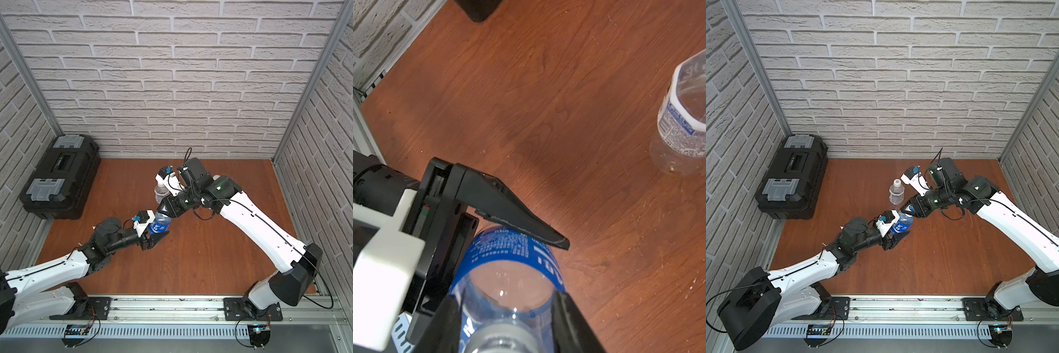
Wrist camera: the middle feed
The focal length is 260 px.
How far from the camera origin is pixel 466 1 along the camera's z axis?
424mm

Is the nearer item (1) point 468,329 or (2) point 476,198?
(1) point 468,329

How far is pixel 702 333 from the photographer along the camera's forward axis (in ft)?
1.016

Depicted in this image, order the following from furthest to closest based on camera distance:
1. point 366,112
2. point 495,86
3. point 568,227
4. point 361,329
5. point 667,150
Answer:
point 366,112
point 495,86
point 568,227
point 667,150
point 361,329

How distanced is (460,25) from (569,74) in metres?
0.249

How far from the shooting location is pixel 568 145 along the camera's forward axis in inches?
15.27

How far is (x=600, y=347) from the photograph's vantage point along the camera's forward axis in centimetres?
7.3

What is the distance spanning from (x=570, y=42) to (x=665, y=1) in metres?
0.137

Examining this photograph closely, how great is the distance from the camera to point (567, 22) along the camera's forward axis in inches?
16.62

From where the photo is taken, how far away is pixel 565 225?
0.370 meters

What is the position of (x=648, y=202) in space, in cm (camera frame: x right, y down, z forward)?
(14.7, 2.9, 34.5)

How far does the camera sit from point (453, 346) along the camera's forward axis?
0.086 metres

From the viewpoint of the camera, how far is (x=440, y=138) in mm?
461

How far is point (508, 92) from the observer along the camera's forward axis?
43.4cm

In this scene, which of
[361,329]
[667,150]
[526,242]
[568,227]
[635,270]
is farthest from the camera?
[568,227]

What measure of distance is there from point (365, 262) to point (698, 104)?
208 millimetres

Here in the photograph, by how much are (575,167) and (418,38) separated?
415 millimetres

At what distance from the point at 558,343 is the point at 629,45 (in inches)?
15.68

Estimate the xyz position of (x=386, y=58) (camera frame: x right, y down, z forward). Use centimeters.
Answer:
(-34.8, -26.6, 59.6)

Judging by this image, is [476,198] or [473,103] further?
[473,103]

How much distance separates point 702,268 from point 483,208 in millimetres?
284

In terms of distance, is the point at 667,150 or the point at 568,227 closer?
the point at 667,150

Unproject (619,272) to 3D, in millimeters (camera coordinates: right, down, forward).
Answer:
(110, 109, 342)
